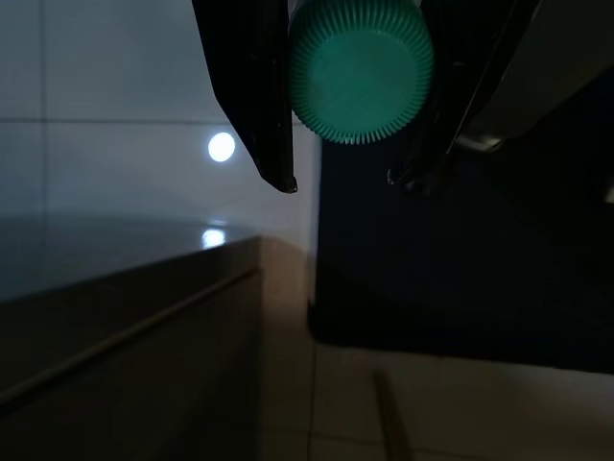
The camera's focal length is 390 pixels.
**Length of the straight line joining the point at <419, 40> and the ribbed green cap @ <360, 66>? Round it.**
That's roughly 1 cm.

**how far away is the point at <322, 64> from the camera in this shot
Round it.**
7 cm.

**For this image, determine the depth of the ribbed green cap @ <360, 66>. Round it.**
Its depth is about 8 cm.

**What depth does the camera see the point at <319, 72> at? Round it.**
I'd say 8 cm.

**For the log: distance between the point at <414, 45> and the point at <319, 72>? Round it.**
Around 2 cm.

**Could you estimate how far the point at <316, 251> is from the camera? Round it.**
Around 71 cm.

**How far is the point at <414, 45> from where the picture was taken? Round it.**
The camera is 7 cm from the point at <414, 45>.

